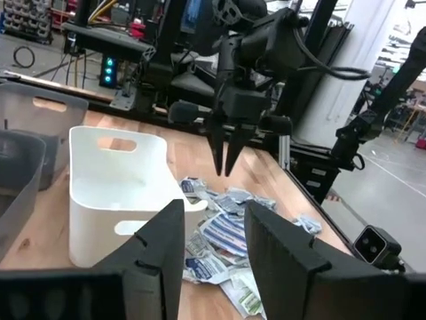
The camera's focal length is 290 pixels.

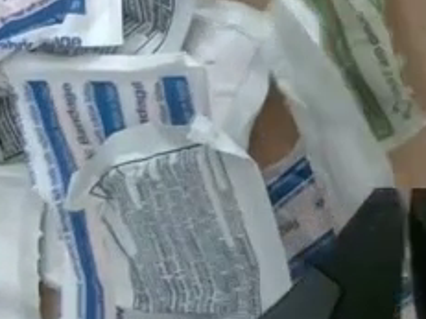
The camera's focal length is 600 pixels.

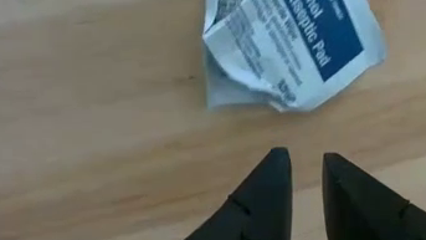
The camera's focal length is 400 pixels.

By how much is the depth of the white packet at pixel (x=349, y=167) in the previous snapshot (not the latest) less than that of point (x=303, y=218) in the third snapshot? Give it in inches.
1.5 inches
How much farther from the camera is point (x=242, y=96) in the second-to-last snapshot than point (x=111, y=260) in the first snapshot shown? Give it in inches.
2.4 inches
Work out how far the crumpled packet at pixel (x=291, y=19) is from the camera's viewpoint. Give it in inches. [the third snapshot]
4.7 inches
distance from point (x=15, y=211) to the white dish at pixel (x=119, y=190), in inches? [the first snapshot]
6.6 inches
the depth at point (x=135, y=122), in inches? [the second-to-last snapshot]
4.8 inches
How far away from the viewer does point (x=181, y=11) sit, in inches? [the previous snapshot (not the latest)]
5.0 inches
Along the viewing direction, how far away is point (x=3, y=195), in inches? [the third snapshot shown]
5.7 inches
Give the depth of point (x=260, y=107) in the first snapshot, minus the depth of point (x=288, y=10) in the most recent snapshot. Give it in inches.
11.1 inches
